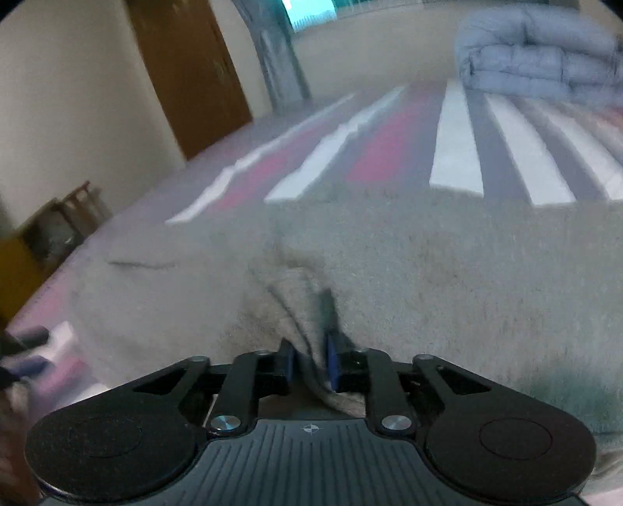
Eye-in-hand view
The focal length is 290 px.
Q1. the camera and the spot at pixel <301, 21> more than 2300 mm apart?
A1. No.

Q2. The spot at pixel <347, 386> — depth?
A2. 91 mm.

Q3. Along the viewing direction, how far away is the spot at pixel <446, 275>?
A3. 156 mm.

Q4. In this photo, does the spot at pixel <155, 52> lie less than 1000 mm from the point the shot was taken from?
A4. No.

Q5. Work out how far the spot at pixel <230, 122> is from the camera's viewpoint.
A5. 1826 mm.

Q6. Which is more close to camera, the spot at pixel <440, 169> or the spot at pixel <475, 199>?
A6. The spot at pixel <475, 199>.

